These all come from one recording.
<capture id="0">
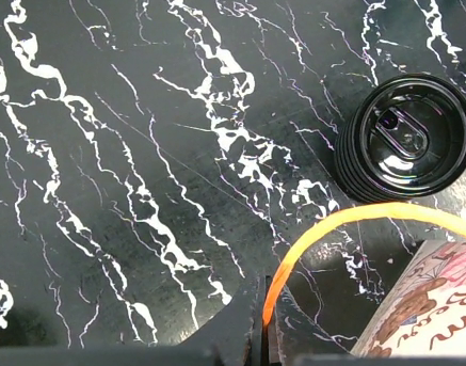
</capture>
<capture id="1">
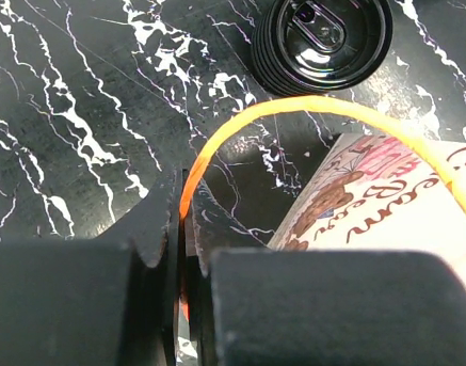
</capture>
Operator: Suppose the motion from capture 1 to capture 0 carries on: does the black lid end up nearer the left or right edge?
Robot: Right
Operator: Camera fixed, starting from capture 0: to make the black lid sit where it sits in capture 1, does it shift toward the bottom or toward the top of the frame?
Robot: Toward the top
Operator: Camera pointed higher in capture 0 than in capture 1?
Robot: Yes
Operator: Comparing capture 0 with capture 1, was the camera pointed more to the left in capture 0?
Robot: Yes
